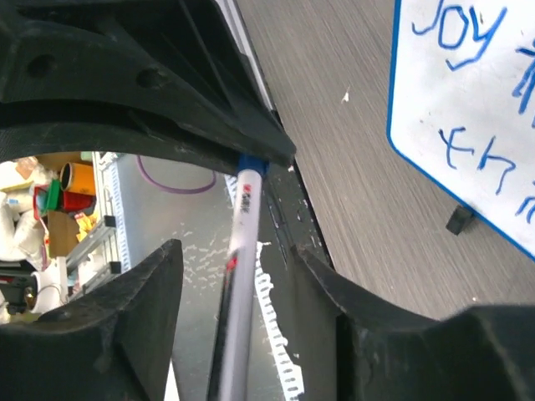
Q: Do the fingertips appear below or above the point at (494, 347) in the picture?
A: above
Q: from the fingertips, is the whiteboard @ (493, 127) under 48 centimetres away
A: yes
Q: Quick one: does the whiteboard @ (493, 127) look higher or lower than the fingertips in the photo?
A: higher
